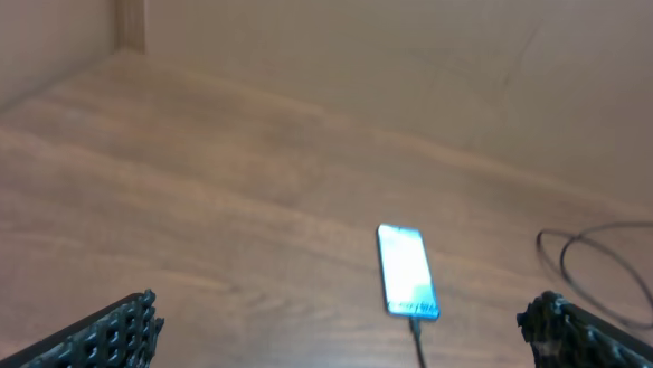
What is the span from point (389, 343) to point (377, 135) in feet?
1.624

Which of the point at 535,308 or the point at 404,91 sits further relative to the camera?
the point at 404,91

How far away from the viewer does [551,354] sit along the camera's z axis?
0.268 ft

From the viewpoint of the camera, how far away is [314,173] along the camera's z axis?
26.39 inches

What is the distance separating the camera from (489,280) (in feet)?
1.876

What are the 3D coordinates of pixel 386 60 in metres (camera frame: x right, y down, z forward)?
(0.132, -0.271, 0.799)

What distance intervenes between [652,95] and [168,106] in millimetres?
1009

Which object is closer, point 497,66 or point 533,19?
point 533,19

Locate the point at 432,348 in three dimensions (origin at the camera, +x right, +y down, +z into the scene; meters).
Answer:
(0.134, 0.209, 0.456)

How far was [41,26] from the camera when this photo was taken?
644mm

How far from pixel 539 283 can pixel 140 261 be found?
606 millimetres

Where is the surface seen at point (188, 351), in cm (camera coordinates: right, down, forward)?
(-14.7, 17.9, 38.5)

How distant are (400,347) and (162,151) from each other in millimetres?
479

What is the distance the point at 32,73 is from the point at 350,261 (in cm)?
65.7

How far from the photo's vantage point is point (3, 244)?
16.67 inches

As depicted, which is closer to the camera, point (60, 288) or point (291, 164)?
point (60, 288)

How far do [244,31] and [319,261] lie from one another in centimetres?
55.8

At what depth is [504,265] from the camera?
23.94 inches

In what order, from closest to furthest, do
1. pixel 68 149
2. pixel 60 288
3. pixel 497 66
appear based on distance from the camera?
pixel 60 288
pixel 68 149
pixel 497 66

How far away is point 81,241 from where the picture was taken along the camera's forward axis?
1.477ft

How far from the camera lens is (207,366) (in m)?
0.378

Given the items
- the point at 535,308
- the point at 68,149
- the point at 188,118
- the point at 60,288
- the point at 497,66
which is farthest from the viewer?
the point at 497,66

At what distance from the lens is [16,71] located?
0.620 metres
